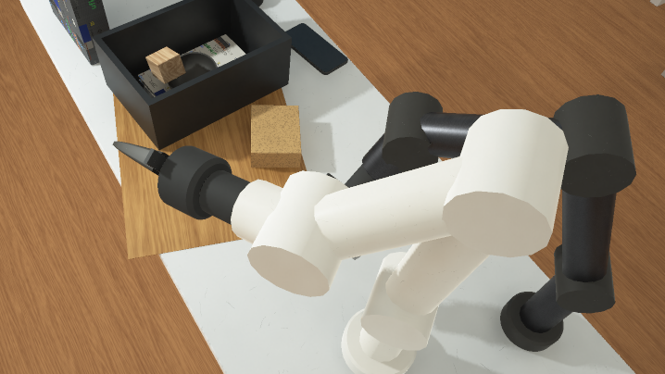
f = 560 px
Operator: Kindly provide the distance between the box near x=275, y=136 and the phone near x=316, y=49.
Robot: around 29 cm
Operator: I'd like the distance from the camera to the box near x=275, y=136.
Robot: around 100 cm
Operator: need distance the spot at x=99, y=51 to the block near x=166, y=65
Robot: around 12 cm
